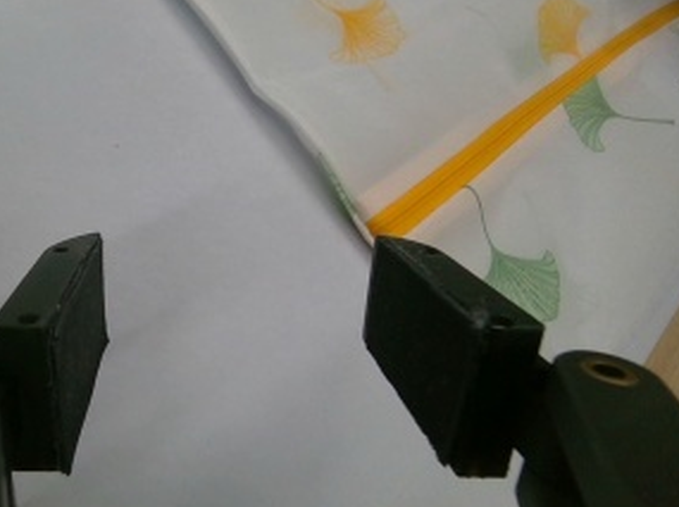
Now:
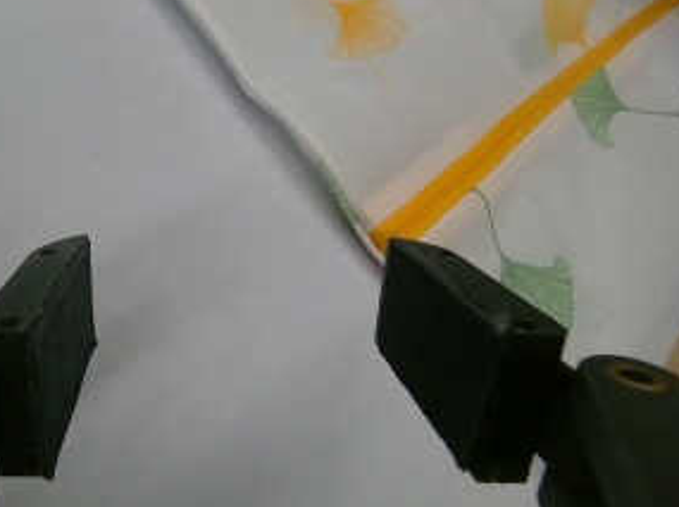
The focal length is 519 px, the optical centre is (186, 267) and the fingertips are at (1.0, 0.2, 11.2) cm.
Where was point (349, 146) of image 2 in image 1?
[349, 143]
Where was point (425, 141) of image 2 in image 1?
[421, 140]
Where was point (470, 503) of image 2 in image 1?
[453, 498]
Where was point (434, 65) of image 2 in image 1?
[432, 70]
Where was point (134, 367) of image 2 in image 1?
[141, 362]
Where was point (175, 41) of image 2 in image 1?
[187, 44]
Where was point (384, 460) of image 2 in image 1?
[374, 450]
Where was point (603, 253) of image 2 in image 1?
[591, 249]
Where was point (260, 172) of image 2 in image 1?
[265, 165]
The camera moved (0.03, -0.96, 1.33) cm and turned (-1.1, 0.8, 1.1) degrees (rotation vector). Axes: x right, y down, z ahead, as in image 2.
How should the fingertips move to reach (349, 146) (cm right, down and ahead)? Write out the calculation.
Match in image 1: (349, 143)
Lens distortion: small
Without the rotation = (349, 143) rotated by (1.1, -0.8, -1.1) degrees = (339, 130)
Disparity in y = 130 − 146 = -16 px
Pixels from centre = 130 − 267 = -137 px
Depth = (focal length × move down − pixels from centre × move ahead) / disparity = (519 × (-0.96) − (-137) × 1.33) / (-16) = (-498.24 − (-182.21)) / (-16) = -316.03 / (-16) = 19.8 cm
Right of the camera = (x − centre x) × depth / focal length = (349 − 186) × 19.8 / 519 = 6.2 cm
Down from the camera = (y − centre y) × depth / focal length = (146 − 267) × 19.8 / 519 = -4.6 cm
Offset = (right, down, depth) − fingertips = (6.2, -4.6, 19.8) − (1.0, 0.2, 11.2) = (5.2, -4.8, 8.6) cm
Would the fingertips close on that exact spot? no
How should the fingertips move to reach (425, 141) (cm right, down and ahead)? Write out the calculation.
Match in image 1: (421, 140)
Lens distortion: small
Without the rotation = (421, 140) rotated by (1.1, -0.8, -1.1) degrees = (411, 126)
Disparity in y = 126 − 141 = -15 px
Pixels from centre = 126 − 267 = -141 px
Depth = (focal length × move down − pixels from centre × move ahead) / disparity = (519 × (-0.96) − (-141) × 1.33) / (-15) = (-498.24 − (-187.53)) / (-15) = -310.71 / (-15) = 20.7 cm
Right of the camera = (x − centre x) × depth / focal length = (425 − 186) × 20.7 / 519 = 9.5 cm
Down from the camera = (y − centre y) × depth / focal length = (141 − 267) × 20.7 / 519 = -5.0 cm
Offset = (right, down, depth) − fingertips = (9.5, -5.0, 20.7) − (1.0, 0.2, 11.2) = (8.5, -5.2, 9.5) cm
Would the fingertips close on that exact spot? no
